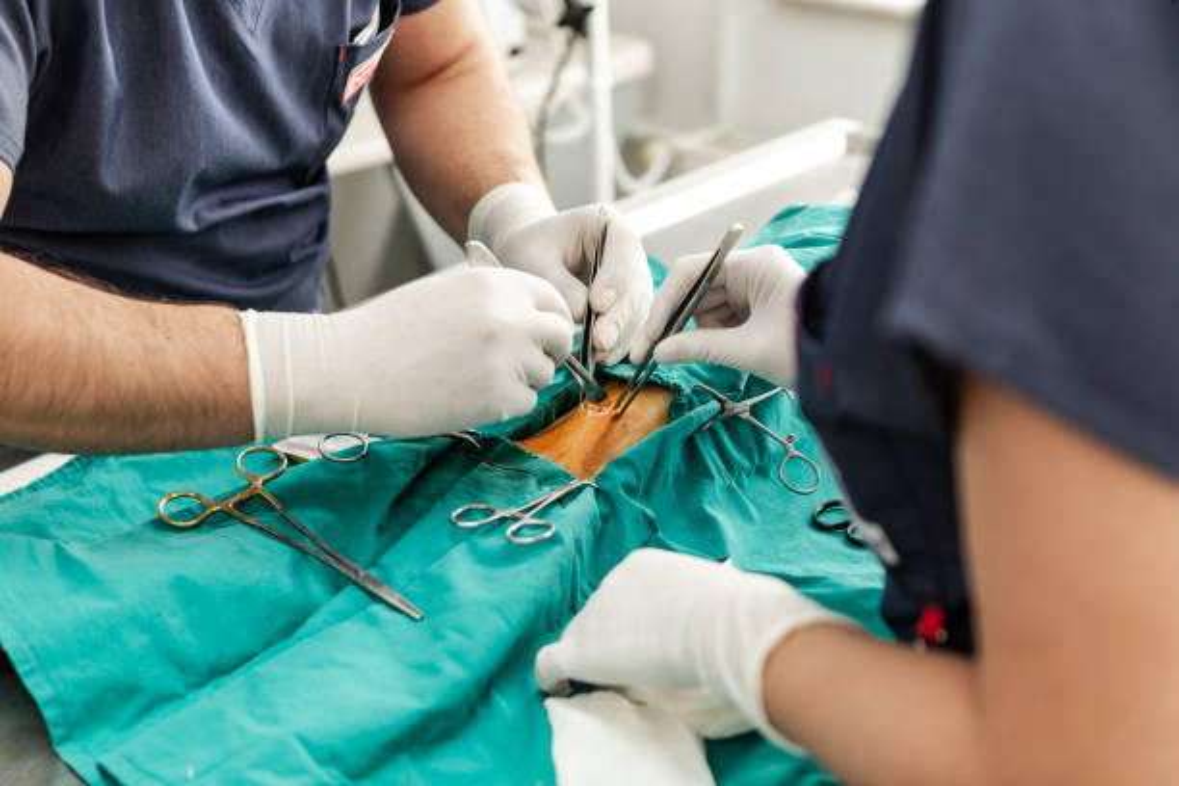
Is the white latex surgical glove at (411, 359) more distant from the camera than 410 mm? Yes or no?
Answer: Yes
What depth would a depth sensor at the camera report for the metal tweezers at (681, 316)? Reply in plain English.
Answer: Approximately 938 mm.
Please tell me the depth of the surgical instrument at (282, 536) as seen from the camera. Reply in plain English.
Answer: Somewhere near 846 mm.
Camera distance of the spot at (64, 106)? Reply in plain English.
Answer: I'd estimate 929 mm.
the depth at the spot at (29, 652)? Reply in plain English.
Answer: I'd estimate 772 mm.
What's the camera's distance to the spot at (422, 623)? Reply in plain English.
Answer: I'd say 806 mm.
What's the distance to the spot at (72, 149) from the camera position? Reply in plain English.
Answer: 927 mm, roughly.
